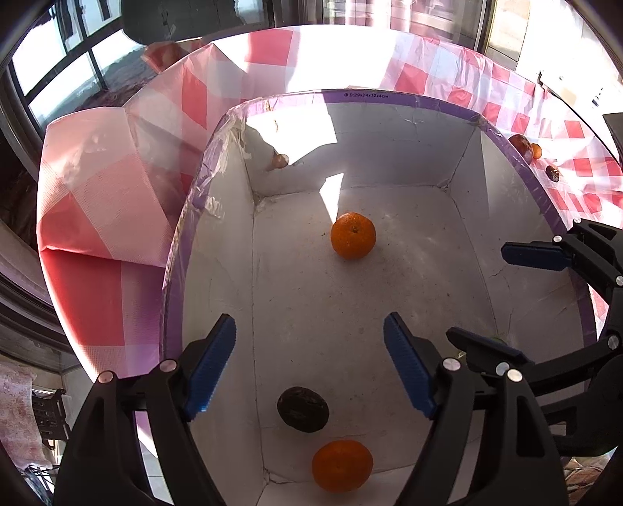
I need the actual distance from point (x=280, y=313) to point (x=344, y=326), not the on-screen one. Estimated: 5.6 centimeters.
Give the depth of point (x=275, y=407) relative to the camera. Point (x=275, y=407) sits about 16.7 centimeters away.
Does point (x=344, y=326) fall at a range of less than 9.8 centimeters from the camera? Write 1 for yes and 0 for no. 0
